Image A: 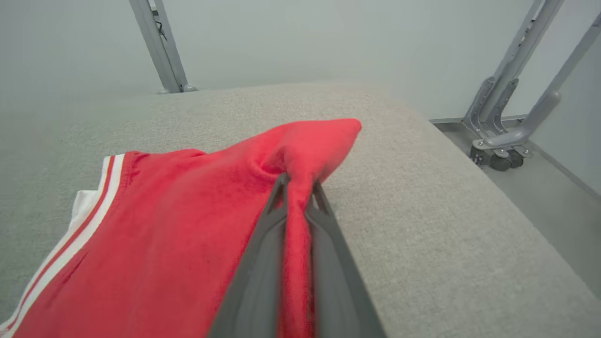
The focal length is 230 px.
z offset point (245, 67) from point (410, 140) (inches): 14.1
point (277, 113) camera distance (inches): 12.1
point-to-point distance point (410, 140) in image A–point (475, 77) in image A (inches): 28.5
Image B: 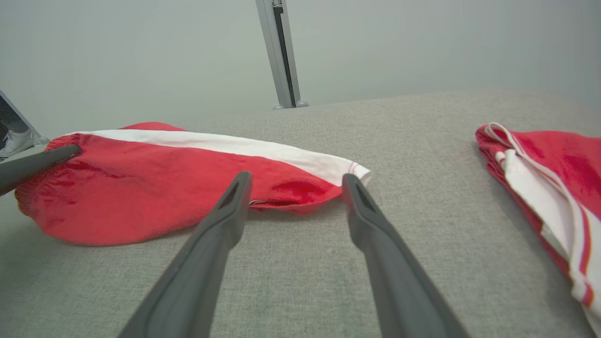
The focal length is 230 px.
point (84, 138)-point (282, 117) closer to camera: point (84, 138)
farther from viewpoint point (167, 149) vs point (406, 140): point (406, 140)
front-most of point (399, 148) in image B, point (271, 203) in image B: point (271, 203) in image B
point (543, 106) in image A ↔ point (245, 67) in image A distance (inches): 35.9
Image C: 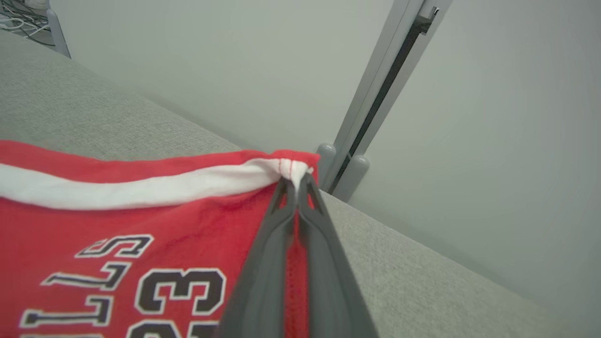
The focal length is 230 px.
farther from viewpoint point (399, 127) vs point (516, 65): point (399, 127)
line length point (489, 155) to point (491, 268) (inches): 10.1
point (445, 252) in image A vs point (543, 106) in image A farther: point (543, 106) in image A
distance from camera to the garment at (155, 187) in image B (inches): 8.0
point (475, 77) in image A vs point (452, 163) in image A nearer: point (452, 163) in image A
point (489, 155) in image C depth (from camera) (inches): 13.9
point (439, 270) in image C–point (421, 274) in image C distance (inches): 0.9
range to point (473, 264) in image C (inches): 18.1
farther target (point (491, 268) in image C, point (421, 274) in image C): point (491, 268) in image C
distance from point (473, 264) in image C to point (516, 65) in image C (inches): 15.2
